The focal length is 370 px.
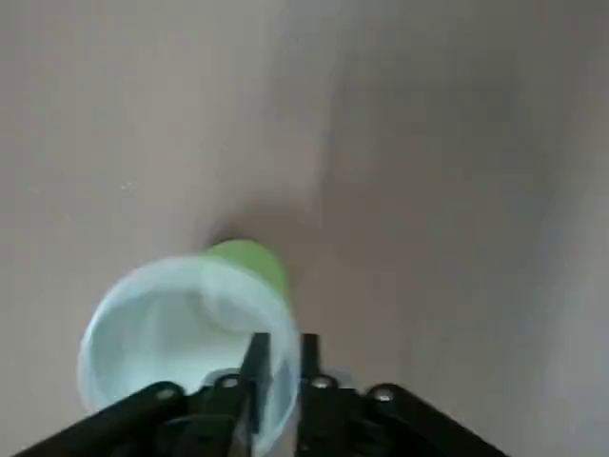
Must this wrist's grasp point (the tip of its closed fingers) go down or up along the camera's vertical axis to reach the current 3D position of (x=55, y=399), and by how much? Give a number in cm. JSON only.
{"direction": "down", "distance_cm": 5.0}

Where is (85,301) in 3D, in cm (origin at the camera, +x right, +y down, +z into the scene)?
(-13.1, 4.0, 21.7)

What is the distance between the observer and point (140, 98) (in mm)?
205

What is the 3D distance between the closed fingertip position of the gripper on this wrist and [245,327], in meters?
0.044

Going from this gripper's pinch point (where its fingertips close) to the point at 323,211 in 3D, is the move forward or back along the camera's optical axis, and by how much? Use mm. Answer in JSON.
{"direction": "forward", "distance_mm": 54}

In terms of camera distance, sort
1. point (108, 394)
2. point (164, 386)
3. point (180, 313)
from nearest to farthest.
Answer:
point (164, 386)
point (108, 394)
point (180, 313)

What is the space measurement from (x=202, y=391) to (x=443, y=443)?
66 millimetres

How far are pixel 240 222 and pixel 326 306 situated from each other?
70mm

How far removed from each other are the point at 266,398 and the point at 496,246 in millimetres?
152

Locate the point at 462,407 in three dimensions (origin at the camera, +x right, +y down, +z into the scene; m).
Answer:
(0.093, 0.103, 0.218)

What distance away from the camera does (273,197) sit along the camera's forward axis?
0.210 meters

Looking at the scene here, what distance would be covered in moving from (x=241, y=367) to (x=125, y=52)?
0.184 m

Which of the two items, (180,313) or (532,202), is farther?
(532,202)

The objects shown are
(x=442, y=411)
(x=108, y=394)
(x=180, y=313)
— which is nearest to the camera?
(x=108, y=394)

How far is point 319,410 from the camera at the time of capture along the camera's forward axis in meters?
0.092

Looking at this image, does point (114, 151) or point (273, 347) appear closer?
point (273, 347)

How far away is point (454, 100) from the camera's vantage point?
0.671 feet

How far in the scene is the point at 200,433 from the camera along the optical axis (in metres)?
0.079

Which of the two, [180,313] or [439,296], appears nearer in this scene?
[180,313]

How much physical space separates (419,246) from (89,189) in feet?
0.628

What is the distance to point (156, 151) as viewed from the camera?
208mm

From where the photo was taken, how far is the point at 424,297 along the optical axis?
8.40 inches

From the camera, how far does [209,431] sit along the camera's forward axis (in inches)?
3.14

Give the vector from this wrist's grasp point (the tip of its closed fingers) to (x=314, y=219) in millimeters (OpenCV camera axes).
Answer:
(13, -59, 55)

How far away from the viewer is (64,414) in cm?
22.2

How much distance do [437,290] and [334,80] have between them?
13.2 centimetres

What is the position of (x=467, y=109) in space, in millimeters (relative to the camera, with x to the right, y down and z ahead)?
(90, -70, 205)
